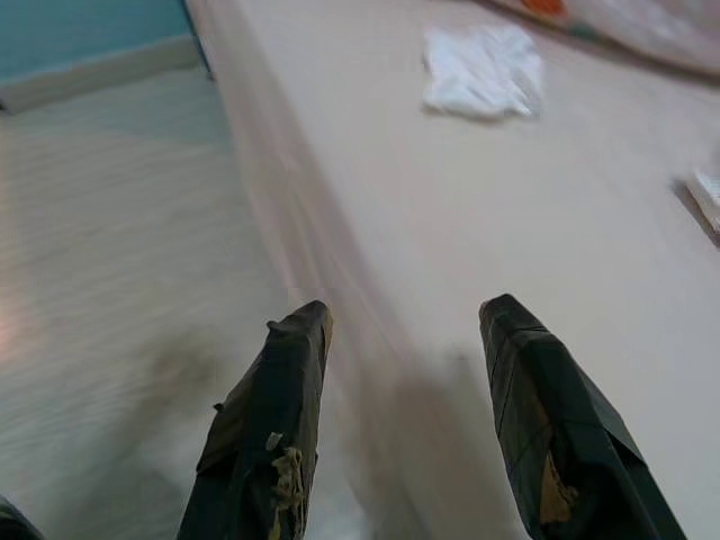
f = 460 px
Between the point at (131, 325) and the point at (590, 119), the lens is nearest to the point at (590, 119).
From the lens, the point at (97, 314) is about 78 centimetres away.
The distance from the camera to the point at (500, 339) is 9 centimetres.
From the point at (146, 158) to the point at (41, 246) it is 25 centimetres.
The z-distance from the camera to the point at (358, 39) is 31 centimetres.
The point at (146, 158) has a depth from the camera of 90 centimetres.
